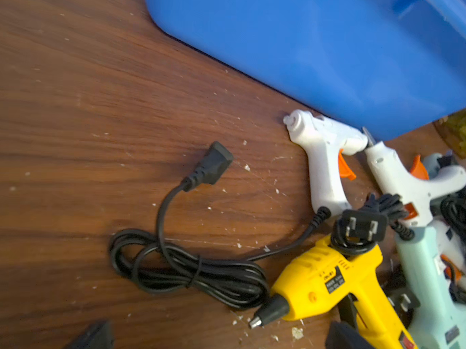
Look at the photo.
To set a sponge in the opposite half of the image from the orange trigger seen at x=346, y=172, should the robot put it in the right or left half? Answer in JSON.
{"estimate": "left"}
If you stood beside the camera facing the same way as the lens, which side is the orange trigger seen at x=346, y=172 on, left or right? Answer in JSON.
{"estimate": "right"}
